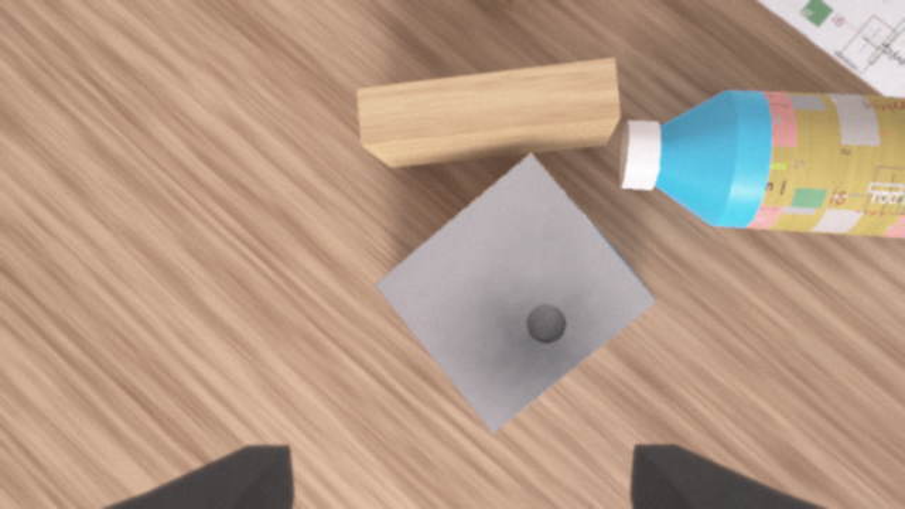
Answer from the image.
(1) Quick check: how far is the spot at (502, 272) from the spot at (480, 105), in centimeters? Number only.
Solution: 7.2
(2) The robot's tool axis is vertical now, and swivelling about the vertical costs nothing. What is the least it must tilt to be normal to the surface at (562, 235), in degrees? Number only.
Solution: 0
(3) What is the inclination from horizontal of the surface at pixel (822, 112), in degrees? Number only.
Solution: 34
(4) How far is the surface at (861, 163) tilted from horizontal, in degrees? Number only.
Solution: 8
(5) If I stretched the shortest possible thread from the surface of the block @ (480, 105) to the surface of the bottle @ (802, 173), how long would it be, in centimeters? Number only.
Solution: 0.6
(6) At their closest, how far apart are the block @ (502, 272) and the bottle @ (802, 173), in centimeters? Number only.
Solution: 2.2
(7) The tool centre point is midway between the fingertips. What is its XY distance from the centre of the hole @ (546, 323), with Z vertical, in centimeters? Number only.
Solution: 1.9
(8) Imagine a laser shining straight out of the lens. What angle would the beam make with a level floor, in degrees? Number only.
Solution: 83
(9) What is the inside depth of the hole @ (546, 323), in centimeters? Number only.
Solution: 2.1
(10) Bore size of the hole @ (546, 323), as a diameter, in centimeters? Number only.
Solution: 1.7
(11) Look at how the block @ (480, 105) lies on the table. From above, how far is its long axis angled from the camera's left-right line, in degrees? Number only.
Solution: 5
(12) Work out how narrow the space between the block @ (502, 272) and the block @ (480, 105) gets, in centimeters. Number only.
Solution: 0.8
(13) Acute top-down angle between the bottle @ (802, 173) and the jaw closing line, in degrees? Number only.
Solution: 5
